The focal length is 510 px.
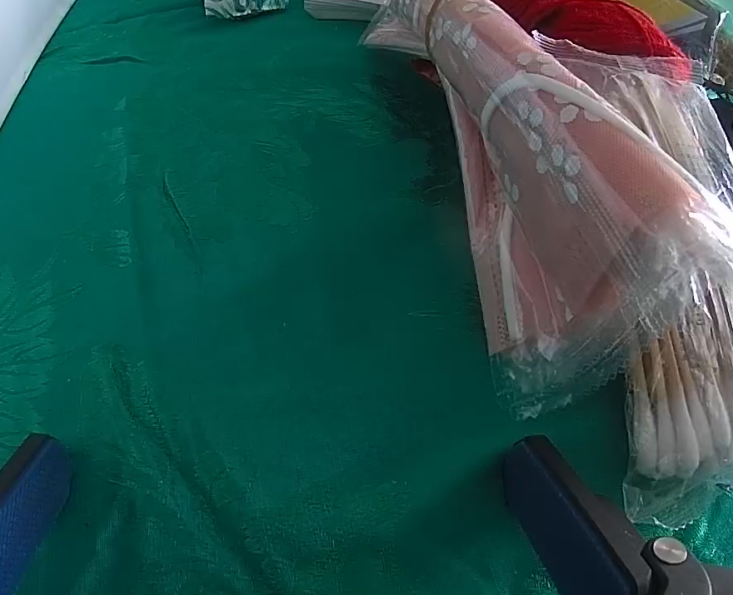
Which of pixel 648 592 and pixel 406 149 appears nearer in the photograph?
pixel 648 592

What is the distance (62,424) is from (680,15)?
37.0 cm

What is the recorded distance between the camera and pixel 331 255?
146mm

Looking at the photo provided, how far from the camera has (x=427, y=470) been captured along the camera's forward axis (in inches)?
4.48

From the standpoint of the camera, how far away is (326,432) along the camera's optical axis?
11.6cm

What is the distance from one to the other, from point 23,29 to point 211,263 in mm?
173

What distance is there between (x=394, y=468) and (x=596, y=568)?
0.053 metres

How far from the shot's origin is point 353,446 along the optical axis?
11.5cm

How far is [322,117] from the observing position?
18.5 centimetres

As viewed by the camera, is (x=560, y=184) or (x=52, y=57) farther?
(x=52, y=57)

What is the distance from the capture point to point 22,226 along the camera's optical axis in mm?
138

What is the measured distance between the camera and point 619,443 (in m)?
0.123

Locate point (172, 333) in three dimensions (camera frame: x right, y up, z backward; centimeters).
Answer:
(-4.9, -0.9, -12.5)

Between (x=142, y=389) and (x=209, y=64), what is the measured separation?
154 mm

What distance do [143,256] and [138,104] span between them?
0.273ft

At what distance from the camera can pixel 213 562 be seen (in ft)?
0.311

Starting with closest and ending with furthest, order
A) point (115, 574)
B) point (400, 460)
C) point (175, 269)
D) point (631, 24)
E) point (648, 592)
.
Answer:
1. point (648, 592)
2. point (115, 574)
3. point (400, 460)
4. point (175, 269)
5. point (631, 24)

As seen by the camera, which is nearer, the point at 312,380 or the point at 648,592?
the point at 648,592

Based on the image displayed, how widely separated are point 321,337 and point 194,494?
5.0cm

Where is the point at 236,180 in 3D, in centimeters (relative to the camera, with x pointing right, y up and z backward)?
(-4.1, 3.8, -16.0)

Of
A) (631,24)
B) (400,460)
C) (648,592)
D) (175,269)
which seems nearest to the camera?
(648,592)

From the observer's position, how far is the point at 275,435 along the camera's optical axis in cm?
11.4

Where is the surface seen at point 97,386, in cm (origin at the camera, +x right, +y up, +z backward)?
(-6.6, -2.3, -11.3)
